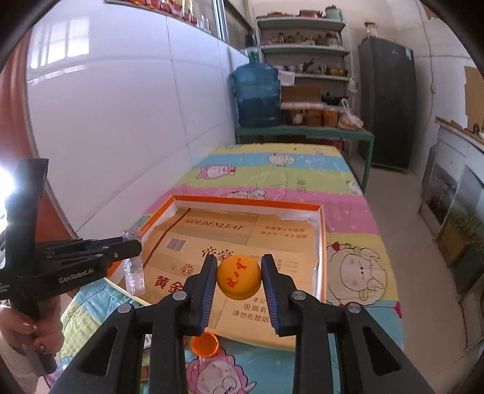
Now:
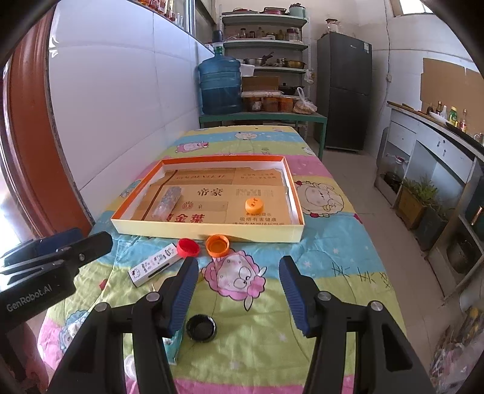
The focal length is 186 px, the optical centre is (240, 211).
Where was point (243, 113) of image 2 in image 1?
[283, 127]
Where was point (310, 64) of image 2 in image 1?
[353, 71]
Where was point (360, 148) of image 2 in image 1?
[405, 166]
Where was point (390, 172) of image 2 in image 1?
[435, 197]
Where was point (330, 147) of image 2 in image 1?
[375, 165]
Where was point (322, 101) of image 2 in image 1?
[367, 114]
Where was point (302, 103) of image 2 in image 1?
[347, 118]
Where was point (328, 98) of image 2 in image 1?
[373, 110]
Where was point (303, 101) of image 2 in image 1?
[349, 115]
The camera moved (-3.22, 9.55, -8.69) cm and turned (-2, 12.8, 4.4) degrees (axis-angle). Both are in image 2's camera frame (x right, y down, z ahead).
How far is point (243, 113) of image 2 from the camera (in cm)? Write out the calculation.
Same point in image 1: (283, 127)
Lens distortion: too large to triangulate
Estimated depth: about 103.0 cm
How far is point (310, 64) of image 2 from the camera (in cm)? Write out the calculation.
Same point in image 1: (353, 71)
Lens distortion: too large to triangulate
Estimated depth: about 151.7 cm
